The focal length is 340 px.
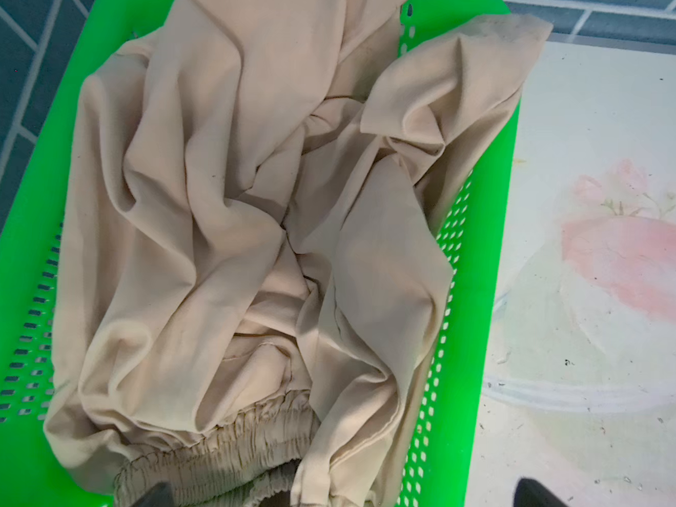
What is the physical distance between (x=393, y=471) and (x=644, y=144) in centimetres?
34.0

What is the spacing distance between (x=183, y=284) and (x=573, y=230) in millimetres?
302

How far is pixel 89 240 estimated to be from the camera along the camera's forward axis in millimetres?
203

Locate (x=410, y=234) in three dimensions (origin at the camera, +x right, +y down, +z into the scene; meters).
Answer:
(0.037, -0.008, 0.181)

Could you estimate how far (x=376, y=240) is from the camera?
183 mm

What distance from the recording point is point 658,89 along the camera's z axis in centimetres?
32.6

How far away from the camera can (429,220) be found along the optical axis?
0.223m

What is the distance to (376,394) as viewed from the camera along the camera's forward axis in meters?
0.158

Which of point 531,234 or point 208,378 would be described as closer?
point 208,378

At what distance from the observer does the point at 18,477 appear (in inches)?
7.23

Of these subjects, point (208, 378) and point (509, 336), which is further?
point (509, 336)

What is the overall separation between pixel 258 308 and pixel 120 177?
4.16 inches

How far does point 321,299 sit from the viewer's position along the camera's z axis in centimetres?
21.2

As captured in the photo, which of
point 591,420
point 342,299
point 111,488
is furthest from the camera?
point 591,420

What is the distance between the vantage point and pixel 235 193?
0.783 ft

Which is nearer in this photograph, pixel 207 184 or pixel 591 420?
pixel 207 184

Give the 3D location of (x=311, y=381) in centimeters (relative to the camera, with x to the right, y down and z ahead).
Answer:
(-1.6, 7.3, 20.3)

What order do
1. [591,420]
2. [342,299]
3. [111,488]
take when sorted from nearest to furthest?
[342,299] → [111,488] → [591,420]

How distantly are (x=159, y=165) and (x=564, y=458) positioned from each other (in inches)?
13.14

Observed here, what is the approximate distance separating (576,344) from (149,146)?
32.6cm

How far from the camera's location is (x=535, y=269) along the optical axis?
280 millimetres

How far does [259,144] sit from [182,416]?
16.2cm

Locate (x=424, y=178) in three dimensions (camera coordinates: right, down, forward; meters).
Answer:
(0.055, -0.043, 0.226)
